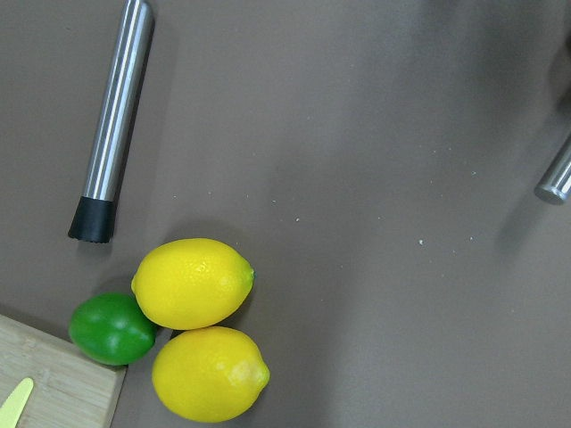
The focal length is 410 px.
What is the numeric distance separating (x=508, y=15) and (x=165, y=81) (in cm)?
27.9

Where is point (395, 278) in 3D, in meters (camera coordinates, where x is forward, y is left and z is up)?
(0.321, -0.085, -0.051)

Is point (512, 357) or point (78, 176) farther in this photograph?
point (78, 176)

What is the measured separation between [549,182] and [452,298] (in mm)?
109

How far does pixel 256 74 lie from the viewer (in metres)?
0.343

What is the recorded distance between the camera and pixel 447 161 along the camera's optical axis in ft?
1.042

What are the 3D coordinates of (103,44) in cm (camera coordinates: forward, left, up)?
(36.4, 16.2, 14.9)

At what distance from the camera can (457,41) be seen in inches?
12.55

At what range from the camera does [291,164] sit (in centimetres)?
33.6

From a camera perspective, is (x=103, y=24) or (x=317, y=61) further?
(x=103, y=24)

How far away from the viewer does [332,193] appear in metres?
0.330

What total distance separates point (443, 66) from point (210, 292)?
0.246 m

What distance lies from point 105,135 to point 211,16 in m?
0.134

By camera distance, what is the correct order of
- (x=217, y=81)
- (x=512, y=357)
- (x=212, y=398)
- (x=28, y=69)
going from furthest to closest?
(x=28, y=69)
(x=217, y=81)
(x=512, y=357)
(x=212, y=398)

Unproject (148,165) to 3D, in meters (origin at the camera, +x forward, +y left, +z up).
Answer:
(0.355, 0.119, 0.041)

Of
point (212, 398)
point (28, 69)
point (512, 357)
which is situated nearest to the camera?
point (212, 398)

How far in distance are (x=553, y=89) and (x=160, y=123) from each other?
1.024 feet

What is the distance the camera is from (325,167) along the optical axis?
332mm

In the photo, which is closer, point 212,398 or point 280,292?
point 212,398

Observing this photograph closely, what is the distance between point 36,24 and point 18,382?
317mm

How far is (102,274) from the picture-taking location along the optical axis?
14.09 inches

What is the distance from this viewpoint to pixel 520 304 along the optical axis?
0.307 meters

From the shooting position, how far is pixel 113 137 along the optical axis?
33.9 cm
